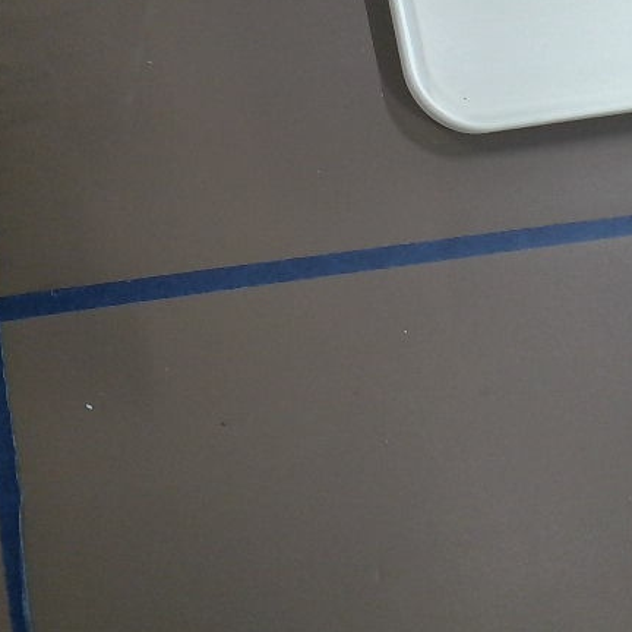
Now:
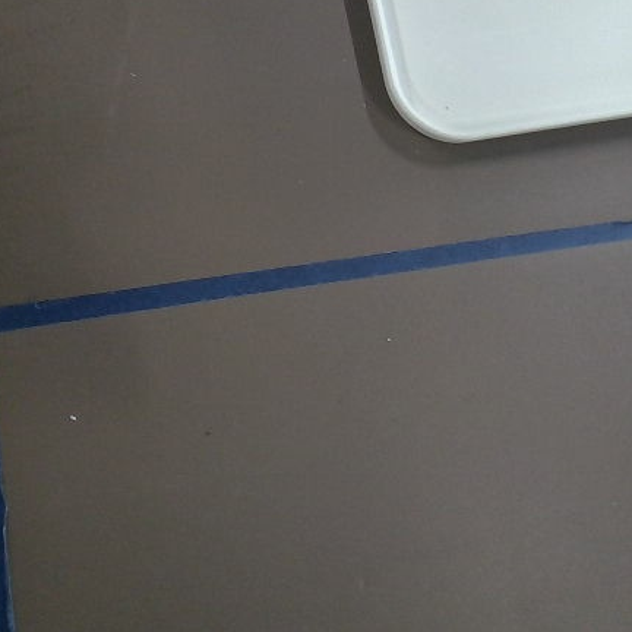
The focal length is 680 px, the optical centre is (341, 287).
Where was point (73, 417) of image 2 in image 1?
[89, 406]
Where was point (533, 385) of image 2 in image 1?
[549, 379]
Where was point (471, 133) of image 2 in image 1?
[490, 124]
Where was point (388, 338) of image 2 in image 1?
[404, 330]
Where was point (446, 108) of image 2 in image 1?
[465, 99]
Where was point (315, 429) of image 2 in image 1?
[330, 420]
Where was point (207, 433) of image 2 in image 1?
[222, 424]
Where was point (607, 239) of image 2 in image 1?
[625, 232]
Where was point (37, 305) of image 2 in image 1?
[53, 293]
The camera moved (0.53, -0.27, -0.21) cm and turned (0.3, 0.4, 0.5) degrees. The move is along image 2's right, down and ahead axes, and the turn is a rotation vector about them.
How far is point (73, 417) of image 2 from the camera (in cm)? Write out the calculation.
Match in image 1: (89, 406)
Lens distortion: small
Without the rotation = (89, 406) rotated by (-0.3, -0.4, -0.5) degrees = (84, 412)
Parallax in x = 84 - 73 = 11 px
Pixels from centre = 84 - 341 = -257 px
Depth = (focal length * move right - pixels from centre * move ahead) / parallax = (680 * 0.53 - (-257) * (-0.21)) / 11 = (360.4 - 53.97) / 11 = 306.43 / 11 = 27.9 cm
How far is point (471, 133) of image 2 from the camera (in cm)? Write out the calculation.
Match in image 1: (490, 124)
Lens distortion: small
Without the rotation = (490, 124) rotated by (-0.3, -0.4, -0.5) degrees = (483, 127)
Parallax in x = 483 - 471 = 12 px
Pixels from centre = 483 - 341 = 142 px
Depth = (focal length * move right - pixels from centre * move ahead) / parallax = (680 * 0.53 - 142 * (-0.21)) / 12 = (360.4 - (-29.82)) / 12 = 390.22 / 12 = 32.5 cm
